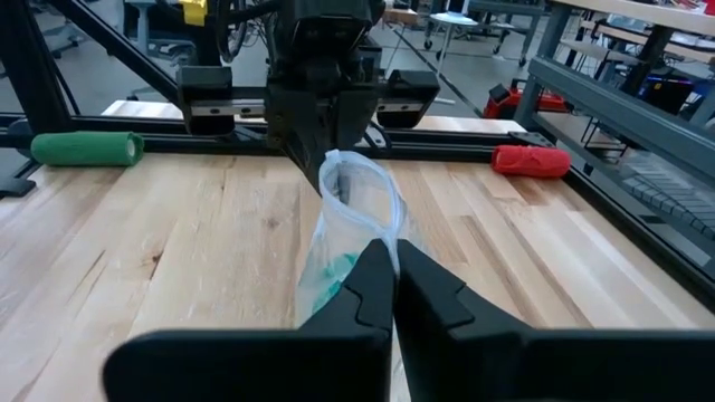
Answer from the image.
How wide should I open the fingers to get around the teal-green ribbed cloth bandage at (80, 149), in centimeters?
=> 4 centimeters
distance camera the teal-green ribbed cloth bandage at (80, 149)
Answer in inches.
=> 17 inches
